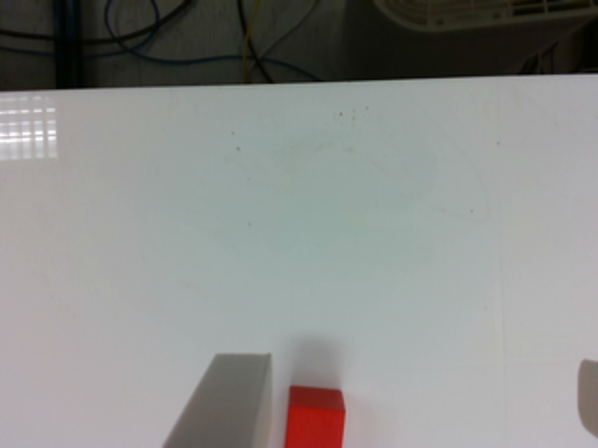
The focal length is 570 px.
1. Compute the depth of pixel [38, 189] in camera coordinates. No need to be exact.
12 inches
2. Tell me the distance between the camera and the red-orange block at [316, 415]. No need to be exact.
11 inches
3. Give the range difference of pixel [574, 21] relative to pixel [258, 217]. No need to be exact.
19 inches
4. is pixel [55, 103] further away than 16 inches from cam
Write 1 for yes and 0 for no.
0
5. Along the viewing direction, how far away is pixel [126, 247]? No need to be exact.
12 inches
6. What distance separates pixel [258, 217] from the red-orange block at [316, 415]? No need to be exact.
4 inches
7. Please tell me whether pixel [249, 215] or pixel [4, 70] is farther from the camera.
Pixel [4, 70]
